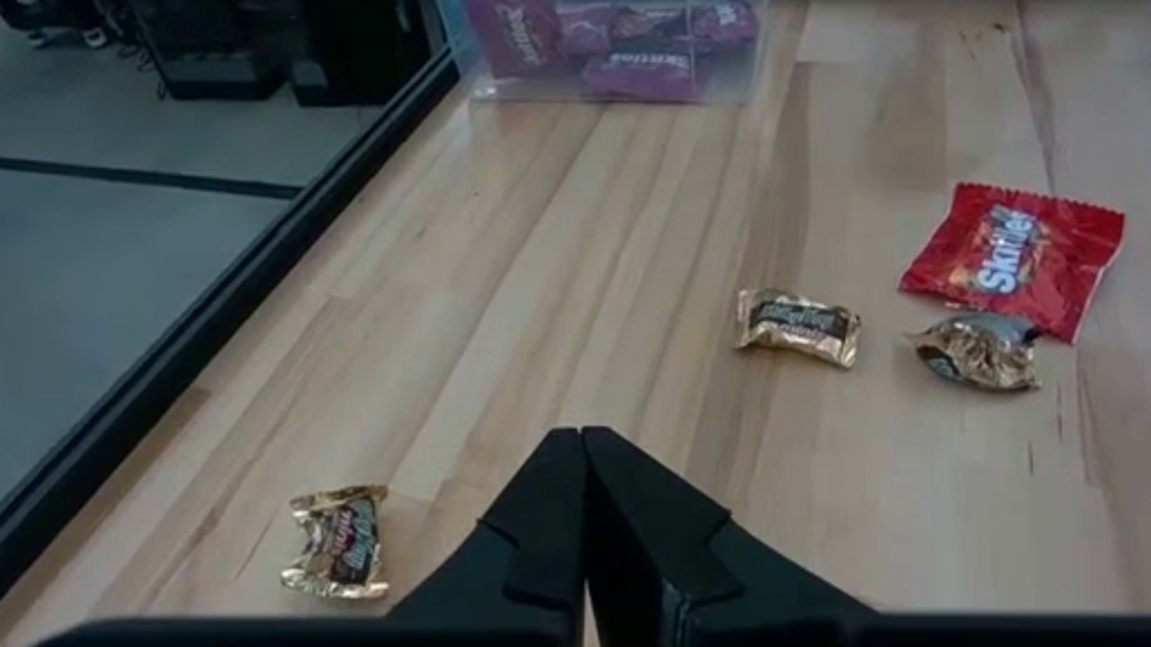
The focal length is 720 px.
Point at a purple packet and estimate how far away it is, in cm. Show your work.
Position in the image: (514, 18)
Opposite edges: (479, 36), (555, 10)
Apparent span = √((555 − 479)² + (36 − 10)²) = 80 px
Real span ≈ 5.8 cm
Distance from the camera = focal length × real span / apparent span = 720 × 5.8 / 80 = 52.2 cm
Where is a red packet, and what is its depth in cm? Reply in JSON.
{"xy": [1016, 259], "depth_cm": 31.9}
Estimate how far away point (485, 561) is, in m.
0.066
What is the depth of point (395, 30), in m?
2.359
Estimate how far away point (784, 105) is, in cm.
46.7
